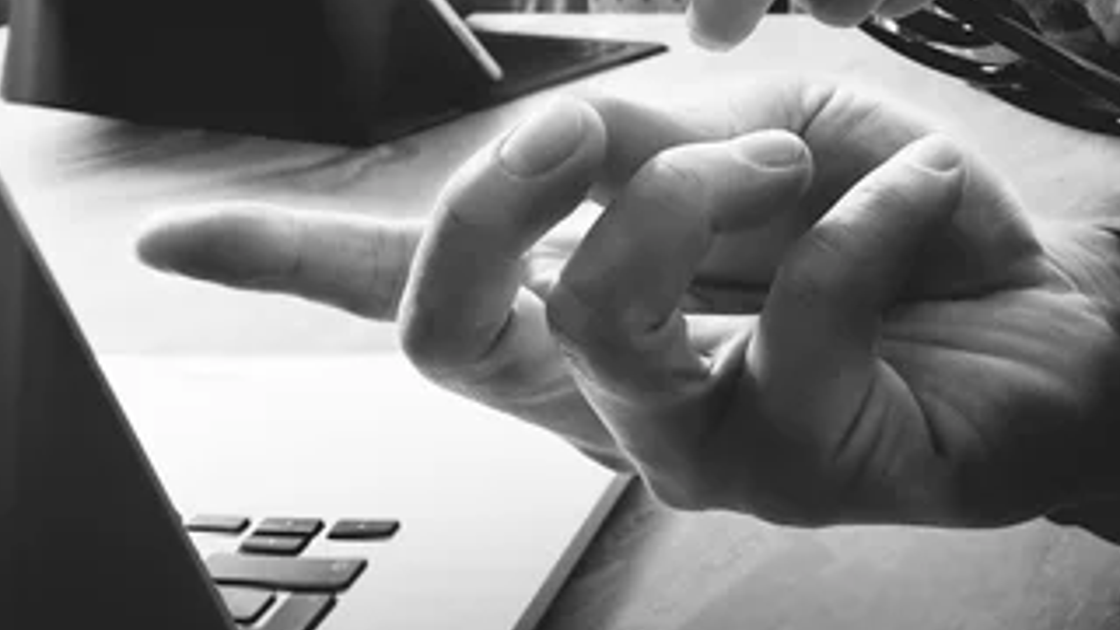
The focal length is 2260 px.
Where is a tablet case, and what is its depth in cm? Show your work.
Pixel: (260, 43)
Endpoints: (8, 29), (659, 50)
Size in pixels = √((659 − 8)² + (50 − 29)²) = 651 px
Real size ≈ 28.0 cm
Depth = focal length × real size ÷ size in pixels = 2260 × 28.0 ÷ 651 = 97.2 cm
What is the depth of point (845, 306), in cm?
54.7
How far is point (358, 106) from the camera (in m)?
0.955
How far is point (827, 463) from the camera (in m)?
0.556
